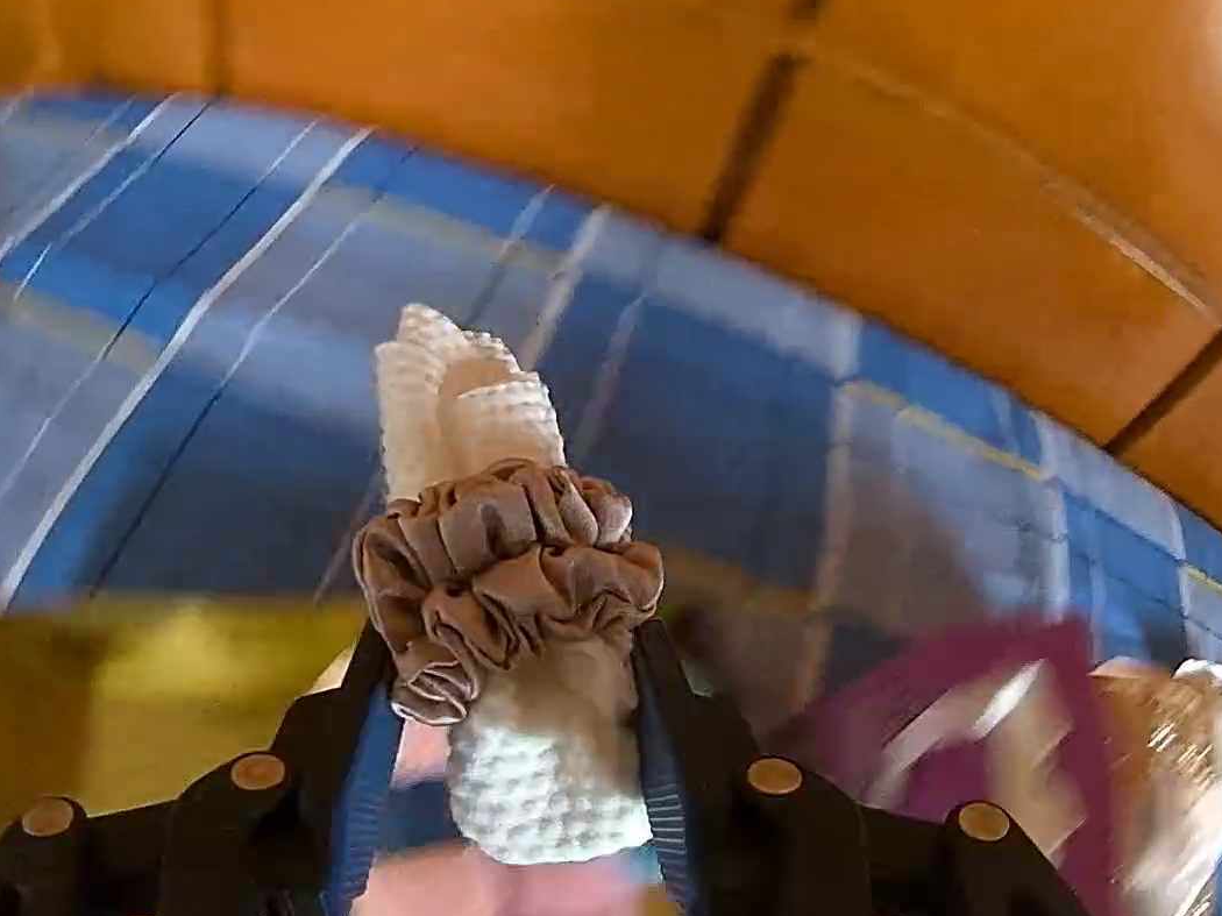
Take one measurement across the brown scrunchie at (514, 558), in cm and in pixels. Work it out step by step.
Actual size ≈ 4.5 cm
Edge pixels: (378, 628), (628, 536)
Size in the image = √((628 - 378)² + (628 - 536)²) = 266 px
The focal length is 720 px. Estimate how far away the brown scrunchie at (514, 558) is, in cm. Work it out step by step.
Depth = focal length × actual size / size in the image = 720 × 4.5 / 266 = 12.2 cm
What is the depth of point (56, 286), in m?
0.35
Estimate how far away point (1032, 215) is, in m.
0.34
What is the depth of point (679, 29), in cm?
34.6
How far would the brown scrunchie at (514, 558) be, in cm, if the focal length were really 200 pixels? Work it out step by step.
Depth = focal length × actual size / size in the image = 200 × 4.5 / 266 = 3.4 cm
